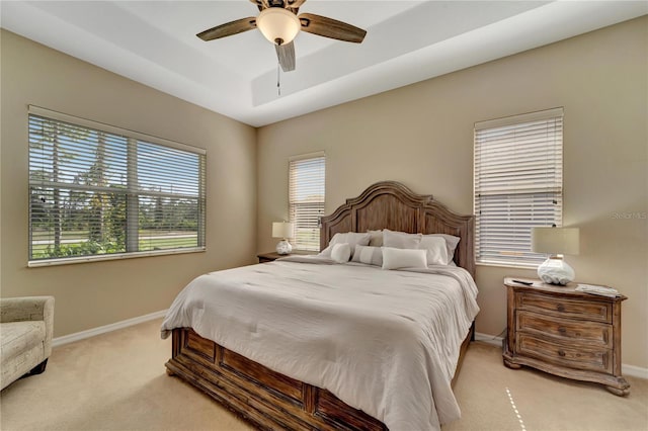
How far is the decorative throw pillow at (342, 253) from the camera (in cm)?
314.3
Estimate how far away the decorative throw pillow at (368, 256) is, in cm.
300.4
